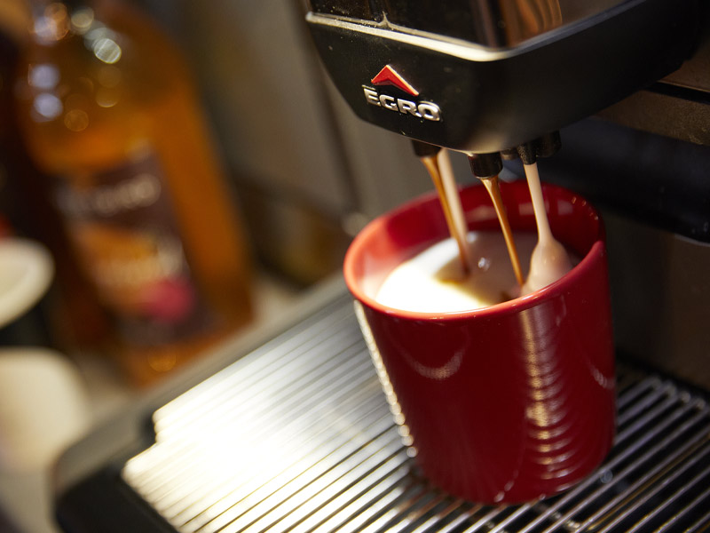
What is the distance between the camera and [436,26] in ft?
0.74

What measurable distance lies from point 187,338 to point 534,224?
431mm

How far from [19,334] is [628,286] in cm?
43

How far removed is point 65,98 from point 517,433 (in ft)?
1.57

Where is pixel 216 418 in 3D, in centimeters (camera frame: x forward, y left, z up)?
(41, 7, -8)

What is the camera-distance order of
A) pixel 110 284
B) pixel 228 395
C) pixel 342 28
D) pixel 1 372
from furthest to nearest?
pixel 110 284
pixel 1 372
pixel 228 395
pixel 342 28

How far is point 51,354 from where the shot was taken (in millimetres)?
601

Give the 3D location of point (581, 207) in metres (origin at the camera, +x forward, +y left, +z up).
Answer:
(0.30, -0.09, 0.02)

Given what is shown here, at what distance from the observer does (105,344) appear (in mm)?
792

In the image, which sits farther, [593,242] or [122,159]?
[122,159]

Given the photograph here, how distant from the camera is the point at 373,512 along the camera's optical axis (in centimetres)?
32

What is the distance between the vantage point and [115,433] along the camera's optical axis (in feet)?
1.35

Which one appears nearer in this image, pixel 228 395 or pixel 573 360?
pixel 573 360

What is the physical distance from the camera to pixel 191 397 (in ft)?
1.40

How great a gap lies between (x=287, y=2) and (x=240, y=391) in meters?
0.30

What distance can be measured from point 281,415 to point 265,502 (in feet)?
0.20

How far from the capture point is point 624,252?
1.13 ft

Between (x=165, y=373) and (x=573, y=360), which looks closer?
(x=573, y=360)

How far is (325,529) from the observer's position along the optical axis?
32 cm

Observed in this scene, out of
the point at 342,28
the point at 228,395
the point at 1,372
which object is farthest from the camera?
the point at 1,372

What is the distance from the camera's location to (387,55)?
25cm

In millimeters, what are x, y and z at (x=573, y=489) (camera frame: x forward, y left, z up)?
(314, -87, -88)

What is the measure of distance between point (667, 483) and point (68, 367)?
1.60 feet
